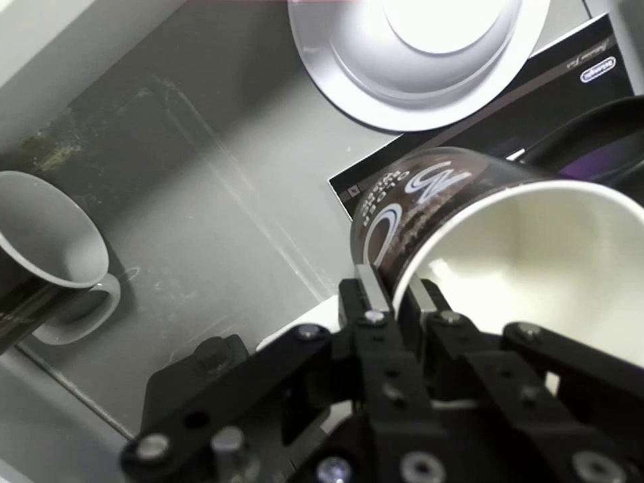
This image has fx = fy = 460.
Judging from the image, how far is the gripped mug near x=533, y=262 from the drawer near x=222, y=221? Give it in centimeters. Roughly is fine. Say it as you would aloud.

Twenty-one centimetres

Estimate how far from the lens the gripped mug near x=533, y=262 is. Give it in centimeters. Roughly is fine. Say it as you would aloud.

Twenty-two centimetres

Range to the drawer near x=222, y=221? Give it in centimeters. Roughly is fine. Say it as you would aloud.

Thirty-three centimetres

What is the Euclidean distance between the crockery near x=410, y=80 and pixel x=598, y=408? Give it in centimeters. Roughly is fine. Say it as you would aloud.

Twenty-three centimetres

